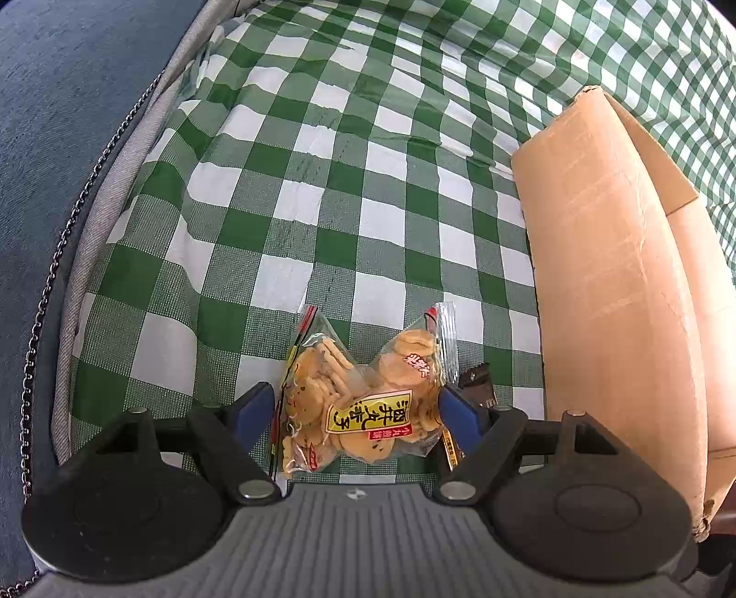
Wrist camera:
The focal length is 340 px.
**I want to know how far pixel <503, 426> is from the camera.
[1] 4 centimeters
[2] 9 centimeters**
[2] 9 centimeters

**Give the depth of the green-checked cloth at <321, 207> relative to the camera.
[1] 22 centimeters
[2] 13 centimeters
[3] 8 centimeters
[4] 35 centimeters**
[1] 22 centimeters

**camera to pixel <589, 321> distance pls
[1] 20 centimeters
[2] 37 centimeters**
[1] 20 centimeters

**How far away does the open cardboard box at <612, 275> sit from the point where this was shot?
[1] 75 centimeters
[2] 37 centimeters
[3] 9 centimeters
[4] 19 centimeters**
[4] 19 centimeters

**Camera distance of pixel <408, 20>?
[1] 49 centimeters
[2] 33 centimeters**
[2] 33 centimeters

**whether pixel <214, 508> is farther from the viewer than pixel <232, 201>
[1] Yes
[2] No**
[2] No

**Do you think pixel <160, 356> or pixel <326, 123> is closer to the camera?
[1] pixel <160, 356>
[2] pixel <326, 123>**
[1] pixel <160, 356>

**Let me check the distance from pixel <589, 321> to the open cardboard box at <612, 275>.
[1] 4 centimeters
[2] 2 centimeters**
[1] 4 centimeters

